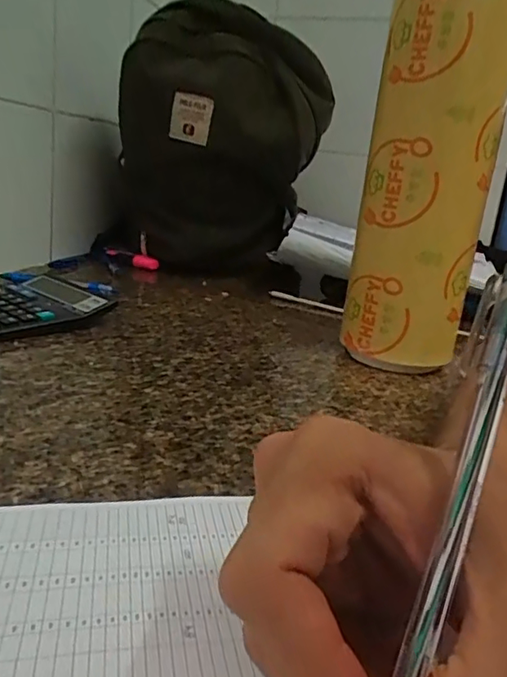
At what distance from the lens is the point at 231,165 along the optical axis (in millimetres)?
773

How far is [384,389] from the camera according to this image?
43.6 cm

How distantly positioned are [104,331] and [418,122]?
315mm

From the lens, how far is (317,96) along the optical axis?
2.371 ft

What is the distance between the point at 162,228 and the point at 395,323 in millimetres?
412

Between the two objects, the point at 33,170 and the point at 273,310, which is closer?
the point at 273,310

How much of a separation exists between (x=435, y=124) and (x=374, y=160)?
0.058 m

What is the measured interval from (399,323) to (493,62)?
210 mm

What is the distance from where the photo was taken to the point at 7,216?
0.976m

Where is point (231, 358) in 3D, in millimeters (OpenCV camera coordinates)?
(-19, 17, 465)

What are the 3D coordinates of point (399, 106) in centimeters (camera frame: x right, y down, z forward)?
(11.6, -18.5, 43.5)

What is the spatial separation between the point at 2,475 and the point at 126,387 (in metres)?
0.124

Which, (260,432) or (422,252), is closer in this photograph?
(260,432)

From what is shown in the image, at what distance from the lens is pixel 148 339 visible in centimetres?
48.9

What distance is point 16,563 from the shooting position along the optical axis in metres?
0.193

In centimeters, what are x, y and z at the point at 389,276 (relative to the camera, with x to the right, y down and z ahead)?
(11.4, -5.2, 45.9)

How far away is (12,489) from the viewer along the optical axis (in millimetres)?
254

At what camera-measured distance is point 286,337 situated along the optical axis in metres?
0.545

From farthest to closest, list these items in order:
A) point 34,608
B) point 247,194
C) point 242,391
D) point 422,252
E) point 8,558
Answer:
1. point 247,194
2. point 422,252
3. point 242,391
4. point 8,558
5. point 34,608

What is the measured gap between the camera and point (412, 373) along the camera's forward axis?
18.69 inches

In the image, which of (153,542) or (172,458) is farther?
(172,458)

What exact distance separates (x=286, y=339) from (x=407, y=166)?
7.73 inches

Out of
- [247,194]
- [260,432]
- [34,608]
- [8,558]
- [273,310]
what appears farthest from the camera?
[247,194]
